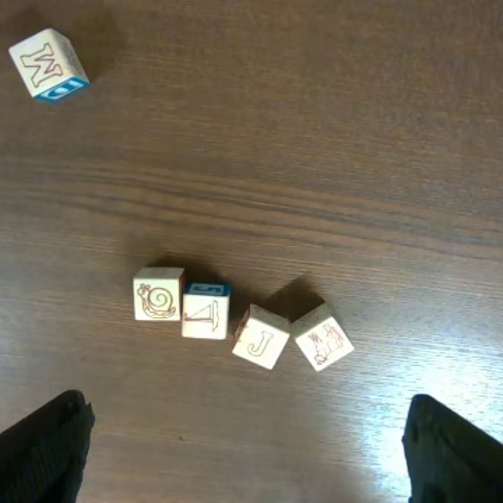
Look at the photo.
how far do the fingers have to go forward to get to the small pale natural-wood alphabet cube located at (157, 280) That'd be 0.19 meters.
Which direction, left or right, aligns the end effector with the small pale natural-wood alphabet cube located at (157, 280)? Left, judging by the image.
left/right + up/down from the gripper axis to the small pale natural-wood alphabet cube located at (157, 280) The gripper should go 0.06 meters left and 0.07 meters down.
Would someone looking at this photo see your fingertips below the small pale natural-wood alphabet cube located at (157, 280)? Yes.
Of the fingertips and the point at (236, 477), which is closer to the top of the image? The fingertips are closer to the top edge than the point at (236, 477).
